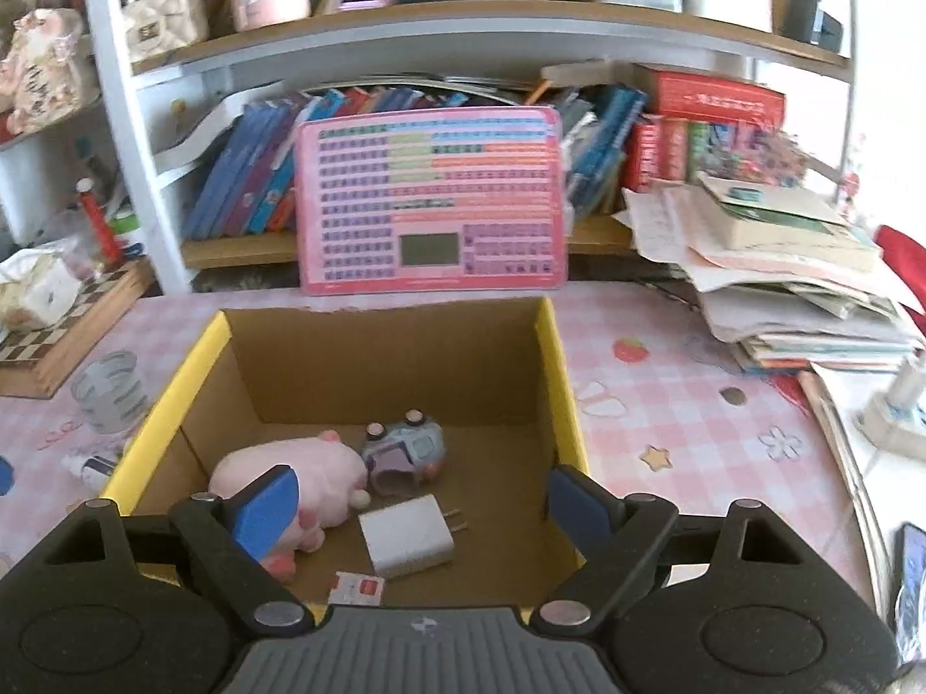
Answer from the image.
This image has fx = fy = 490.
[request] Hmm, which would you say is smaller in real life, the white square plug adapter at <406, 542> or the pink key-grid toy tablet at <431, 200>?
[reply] white square plug adapter
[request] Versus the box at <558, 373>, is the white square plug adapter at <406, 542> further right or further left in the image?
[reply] left
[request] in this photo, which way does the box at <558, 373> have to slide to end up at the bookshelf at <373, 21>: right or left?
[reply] left
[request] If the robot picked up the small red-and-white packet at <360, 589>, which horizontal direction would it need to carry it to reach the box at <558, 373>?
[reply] right
